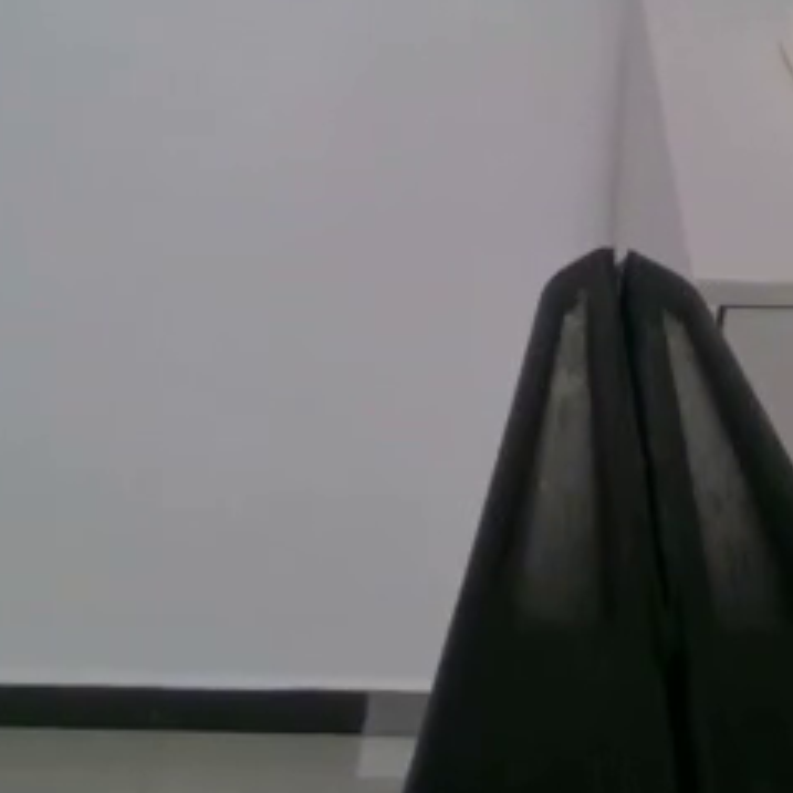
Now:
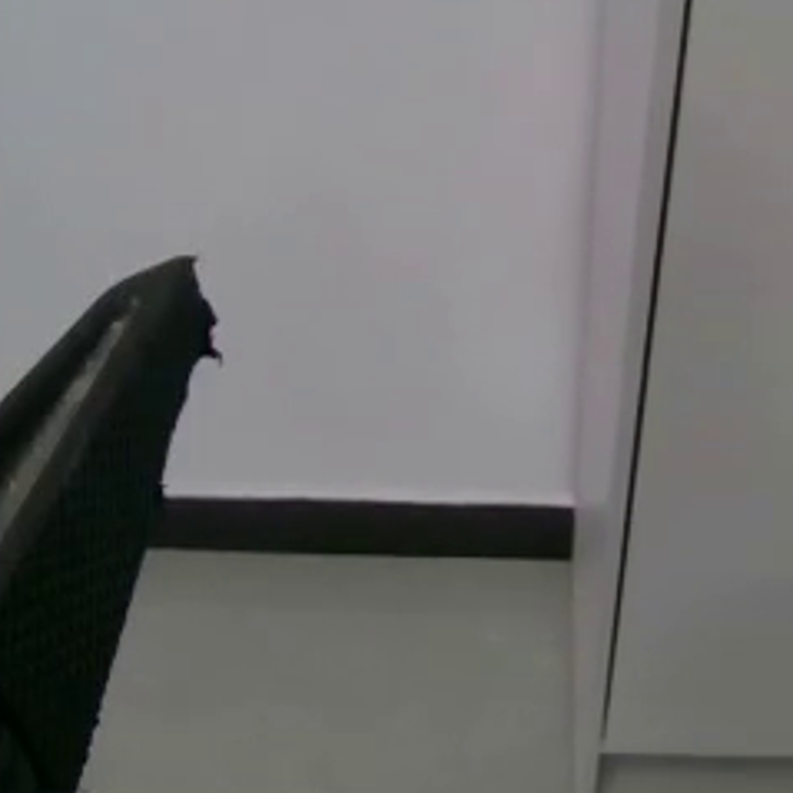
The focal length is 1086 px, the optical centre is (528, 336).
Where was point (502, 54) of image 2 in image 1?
[509, 326]
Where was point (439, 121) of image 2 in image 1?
[447, 380]
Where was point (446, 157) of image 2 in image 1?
[454, 410]
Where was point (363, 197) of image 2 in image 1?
[372, 443]
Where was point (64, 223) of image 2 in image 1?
[79, 465]
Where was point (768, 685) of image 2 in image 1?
out of view
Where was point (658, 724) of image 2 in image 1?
out of view
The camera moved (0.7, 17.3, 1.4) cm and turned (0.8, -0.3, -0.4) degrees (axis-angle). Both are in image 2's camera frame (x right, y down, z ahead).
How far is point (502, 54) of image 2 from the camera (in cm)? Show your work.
Same point in image 1: (509, 326)
Lens distortion: small
With the camera's turn undone = (509, 326) rotated by (-0.8, 0.3, 0.4) degrees = (515, 341)
Shift in y = 341 - 54 = 287 px
Pixels from centre = 341 - 336 = 5 px
Depth = (focal length * move down - pixels from centre * move ahead) / shift = (1086 * 17.3 - 5 * 1.4) / 287 = (18787.8 - 7) / 287 = 18780.8 / 287 = 65.4 cm
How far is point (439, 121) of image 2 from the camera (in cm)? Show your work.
Same point in image 1: (447, 380)
Lens distortion: small
With the camera's turn undone = (447, 380) rotated by (-0.8, 0.3, 0.4) degrees = (452, 395)
Shift in y = 395 - 121 = 274 px
Pixels from centre = 395 - 336 = 59 px
Depth = (focal length * move down - pixels from centre * move ahead) / shift = (1086 * 17.3 - 59 * 1.4) / 274 = (18787.8 - 82.6) / 274 = 18705.2 / 274 = 68.3 cm
